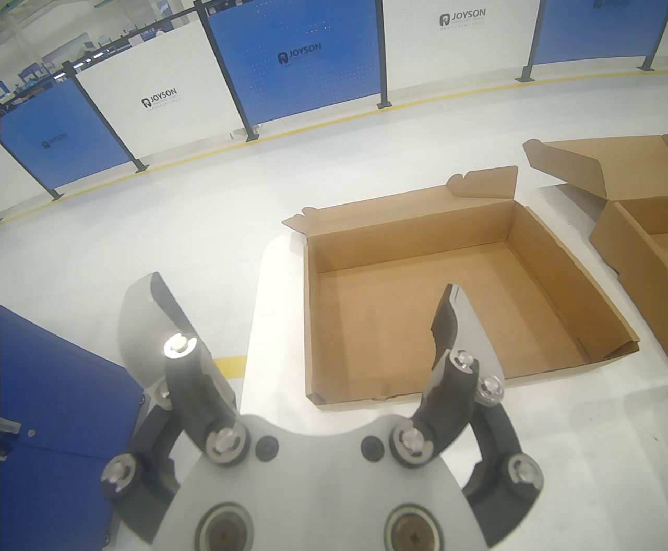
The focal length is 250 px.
Seen from the camera, the spot at pixel 238,61 lies at a depth of 2.42 m.
The distance between the lens and the spot at pixel 395,102 is 2.79 m.
From the camera, the spot at pixel 463,192 is more distant than the spot at pixel 271,290 by 0.09 m.
The spot at pixel 92,120 sits 2.71 m from the camera.
The depth of the spot at pixel 244,338 is 1.31 m.
Seen from the camera, the spot at pixel 496,294 lies at a depth of 0.33 m.
The distance from the spot at pixel 395,102 to the spot at pixel 92,120 is 3.54 m.
